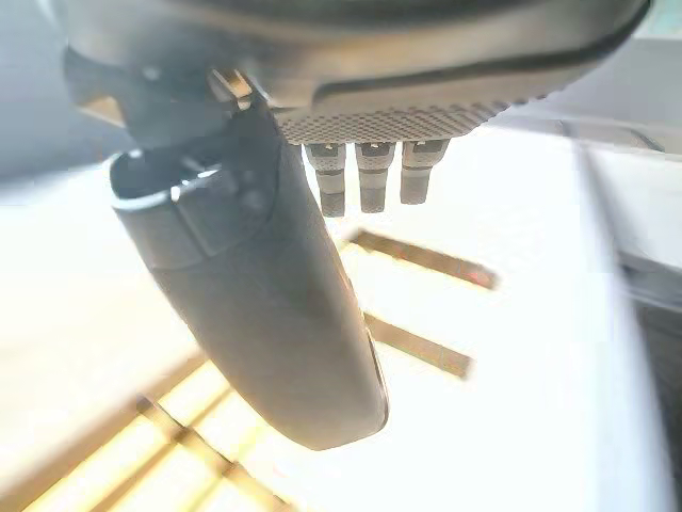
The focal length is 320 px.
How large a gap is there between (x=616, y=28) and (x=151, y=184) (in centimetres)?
7.0

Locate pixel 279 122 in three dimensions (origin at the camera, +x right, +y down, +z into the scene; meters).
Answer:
(-0.012, -0.029, 0.064)

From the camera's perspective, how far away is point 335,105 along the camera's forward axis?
6.0 cm

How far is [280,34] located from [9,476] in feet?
0.903

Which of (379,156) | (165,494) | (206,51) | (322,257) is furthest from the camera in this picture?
(165,494)

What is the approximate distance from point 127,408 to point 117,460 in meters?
0.033

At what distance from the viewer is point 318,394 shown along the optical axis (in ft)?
0.244

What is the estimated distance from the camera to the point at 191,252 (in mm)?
50

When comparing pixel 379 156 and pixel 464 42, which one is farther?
pixel 379 156

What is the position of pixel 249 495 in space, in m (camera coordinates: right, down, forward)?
(-0.050, 0.127, 0.182)

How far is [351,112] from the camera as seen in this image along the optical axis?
0.207 ft

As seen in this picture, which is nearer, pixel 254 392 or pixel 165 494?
pixel 254 392

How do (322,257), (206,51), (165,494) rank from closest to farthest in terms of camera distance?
(206,51) < (322,257) < (165,494)

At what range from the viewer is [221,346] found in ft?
0.207

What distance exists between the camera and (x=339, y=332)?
70mm

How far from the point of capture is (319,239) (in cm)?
6.3

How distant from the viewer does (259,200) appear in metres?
0.051

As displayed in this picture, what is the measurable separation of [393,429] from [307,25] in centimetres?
21.5

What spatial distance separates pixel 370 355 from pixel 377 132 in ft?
0.178

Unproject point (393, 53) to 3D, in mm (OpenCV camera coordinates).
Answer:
(8, -31, 47)

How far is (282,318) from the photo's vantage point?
0.061 metres
